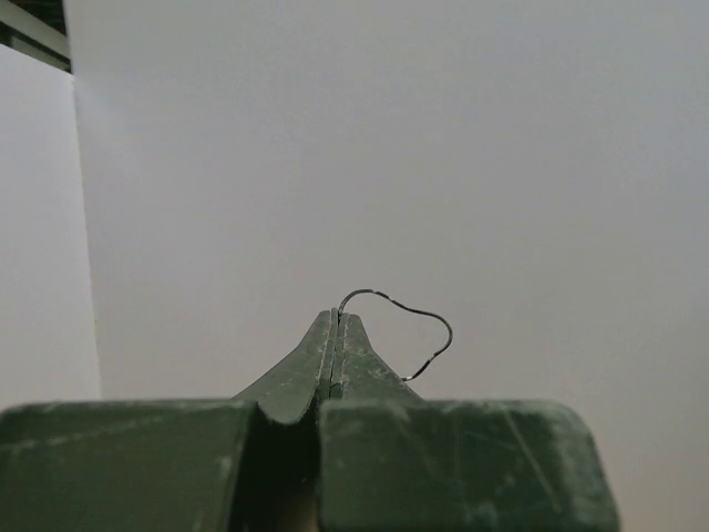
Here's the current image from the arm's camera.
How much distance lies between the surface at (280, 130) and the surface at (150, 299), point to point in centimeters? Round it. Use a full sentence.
Going straight from the surface at (280, 130) to the surface at (150, 299) covers 33 cm.
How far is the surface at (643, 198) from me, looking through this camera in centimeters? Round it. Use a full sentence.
In this image, the depth of the surface at (643, 198) is roughly 62 cm.
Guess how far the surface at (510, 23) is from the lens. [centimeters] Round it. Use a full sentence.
From the look of it, the surface at (510, 23) is 58 cm from the camera.
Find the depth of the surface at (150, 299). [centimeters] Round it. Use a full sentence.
From the viewpoint of this photo, the surface at (150, 299) is 68 cm away.
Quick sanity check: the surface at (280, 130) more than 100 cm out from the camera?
No.
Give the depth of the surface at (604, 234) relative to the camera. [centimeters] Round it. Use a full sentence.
Along the camera's viewing axis, the surface at (604, 234) is 64 cm out.
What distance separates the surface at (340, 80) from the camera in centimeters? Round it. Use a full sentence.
From the look of it, the surface at (340, 80) is 61 cm from the camera.
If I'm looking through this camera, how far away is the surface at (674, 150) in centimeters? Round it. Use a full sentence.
The distance from the camera to the surface at (674, 150) is 61 cm.
